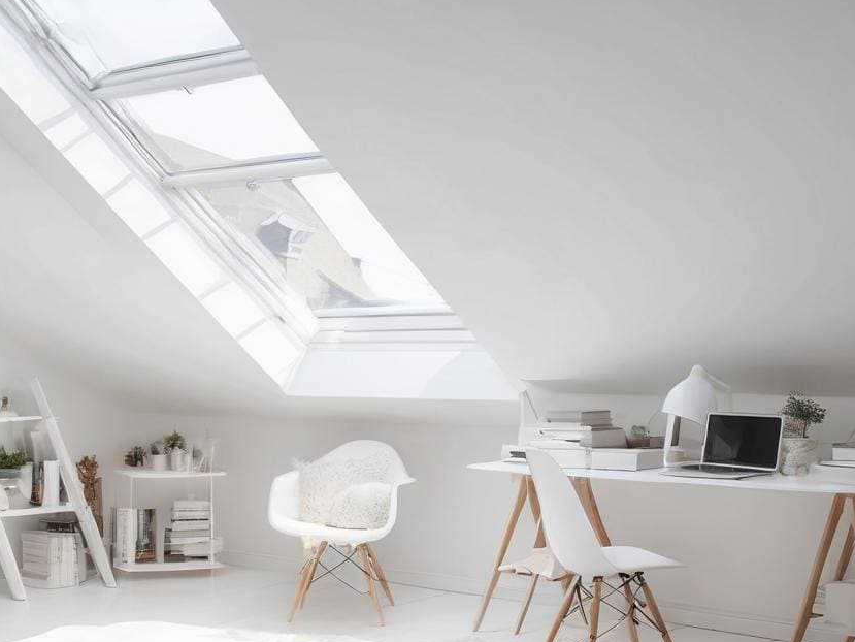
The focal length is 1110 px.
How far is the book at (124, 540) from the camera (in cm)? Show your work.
Opposite edges: (126, 507), (125, 567)
True size ≈ 30.0 cm
Size in the image = √((126 − 125)² + (567 − 507)²) = 60 px
Distance = focal length × true size ÷ size in the image = 1110 × 30.0 ÷ 60 = 555.0 cm
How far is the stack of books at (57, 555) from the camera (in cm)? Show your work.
Opposite edges: (20, 559), (86, 559)
True size ≈ 32.2 cm
Size in the image = 86 − 20 = 66 px
Distance = focal length × true size ÷ size in the image = 1110 × 32.2 ÷ 66 = 541.5 cm
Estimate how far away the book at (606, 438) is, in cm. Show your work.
Opposite edges: (580, 437), (627, 437)
True size ≈ 17.7 cm
Size in the image = 627 − 580 = 47 px
Distance = focal length × true size ÷ size in the image = 1110 × 17.7 ÷ 47 = 418.0 cm
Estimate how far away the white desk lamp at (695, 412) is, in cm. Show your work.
Opposite edges: (719, 379), (664, 465)
True size ≈ 34.9 cm
Size in the image = √((719 − 664)² + (465 − 379)²) = 102 px
Distance = focal length × true size ÷ size in the image = 1110 × 34.9 ÷ 102 = 379.8 cm
